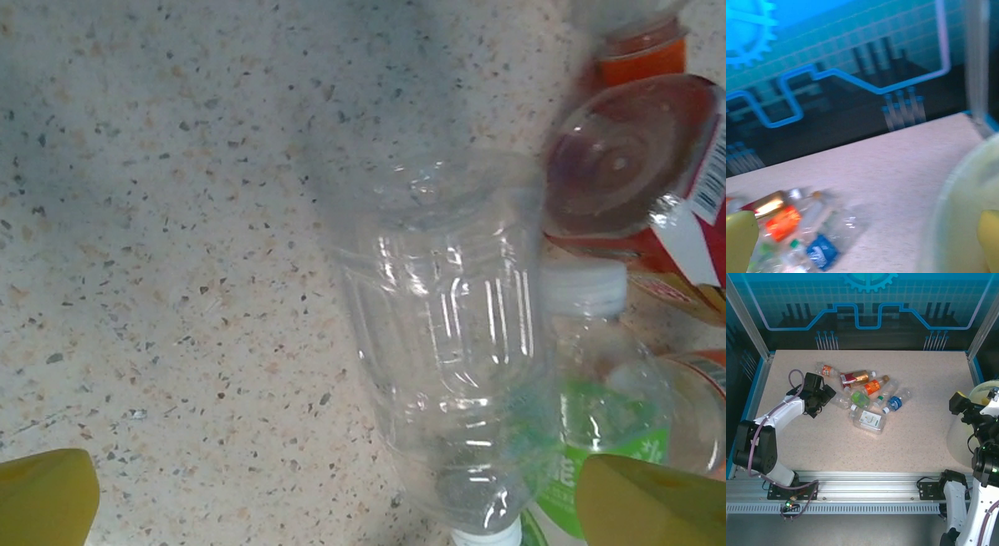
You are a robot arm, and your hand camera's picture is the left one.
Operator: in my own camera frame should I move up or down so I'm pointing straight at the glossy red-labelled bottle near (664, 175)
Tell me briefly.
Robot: Shift up.
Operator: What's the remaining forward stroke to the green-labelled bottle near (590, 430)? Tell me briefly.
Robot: That'd be 7 cm.
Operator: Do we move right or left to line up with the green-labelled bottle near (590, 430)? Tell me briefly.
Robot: Right!
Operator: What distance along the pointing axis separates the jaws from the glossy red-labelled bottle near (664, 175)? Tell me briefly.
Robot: I'd say 10 cm.
